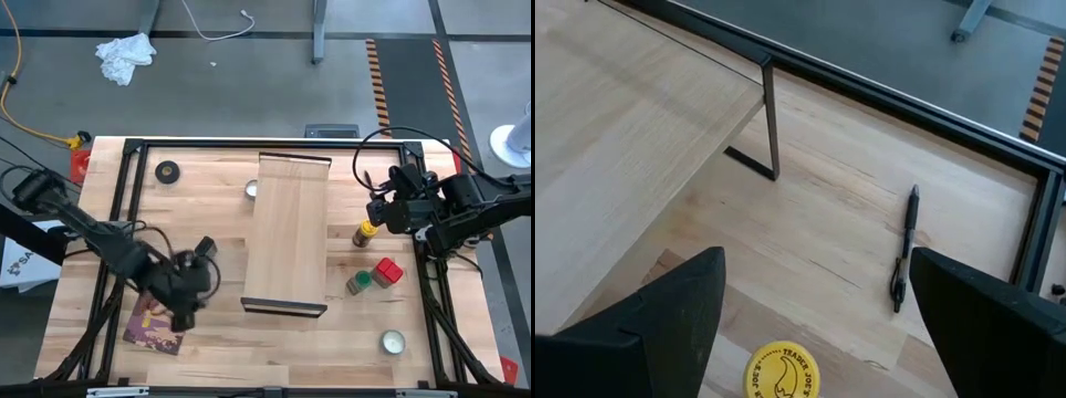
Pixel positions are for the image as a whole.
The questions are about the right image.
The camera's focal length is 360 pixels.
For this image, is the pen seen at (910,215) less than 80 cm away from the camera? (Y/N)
Y
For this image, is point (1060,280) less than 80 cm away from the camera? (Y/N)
Y
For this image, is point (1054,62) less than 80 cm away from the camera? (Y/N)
N
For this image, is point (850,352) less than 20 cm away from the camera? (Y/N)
N
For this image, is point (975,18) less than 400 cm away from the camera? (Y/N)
Y
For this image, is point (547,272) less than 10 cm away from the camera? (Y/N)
N
